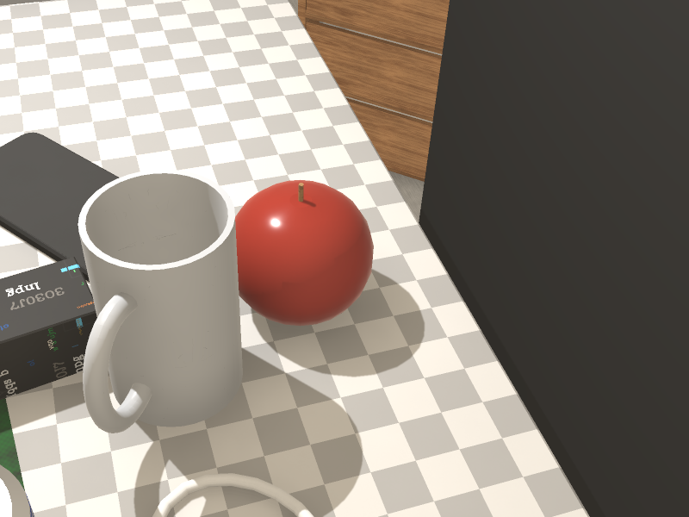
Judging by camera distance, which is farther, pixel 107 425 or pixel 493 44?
pixel 493 44

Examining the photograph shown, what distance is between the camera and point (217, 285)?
1.238 ft

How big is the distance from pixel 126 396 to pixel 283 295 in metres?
0.090

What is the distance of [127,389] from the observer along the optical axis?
1.359 feet

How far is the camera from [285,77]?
2.158 feet

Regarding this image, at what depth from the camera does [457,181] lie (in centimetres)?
92.6

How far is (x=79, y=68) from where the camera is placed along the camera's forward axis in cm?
65.4

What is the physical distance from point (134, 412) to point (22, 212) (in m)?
0.186

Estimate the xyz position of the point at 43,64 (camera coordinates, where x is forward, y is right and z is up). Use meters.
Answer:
(0.656, -0.225, 0.145)

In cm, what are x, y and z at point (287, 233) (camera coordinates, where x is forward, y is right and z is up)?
(43.0, -2.8, 1.2)

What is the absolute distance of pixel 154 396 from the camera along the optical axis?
1.342ft

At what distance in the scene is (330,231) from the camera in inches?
17.08

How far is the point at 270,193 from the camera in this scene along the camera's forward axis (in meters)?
0.449

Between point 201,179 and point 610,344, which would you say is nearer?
point 201,179

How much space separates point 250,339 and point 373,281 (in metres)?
0.082

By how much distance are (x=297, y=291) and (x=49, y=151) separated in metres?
0.230

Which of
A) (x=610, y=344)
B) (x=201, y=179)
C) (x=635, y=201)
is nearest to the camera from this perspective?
(x=201, y=179)

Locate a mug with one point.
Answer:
(161,304)
